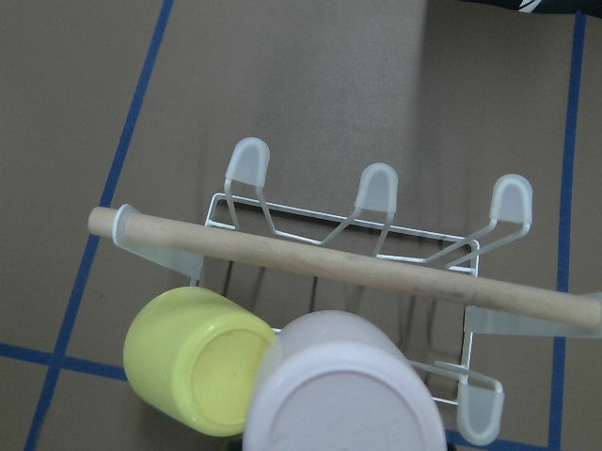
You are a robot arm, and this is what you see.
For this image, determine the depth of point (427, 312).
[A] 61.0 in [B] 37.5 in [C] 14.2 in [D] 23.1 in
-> C
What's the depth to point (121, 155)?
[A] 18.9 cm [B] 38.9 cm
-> B
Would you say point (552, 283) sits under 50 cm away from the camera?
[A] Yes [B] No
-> A
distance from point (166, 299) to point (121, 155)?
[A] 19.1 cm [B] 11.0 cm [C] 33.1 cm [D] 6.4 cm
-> A
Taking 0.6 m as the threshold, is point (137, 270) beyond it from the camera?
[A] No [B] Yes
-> A
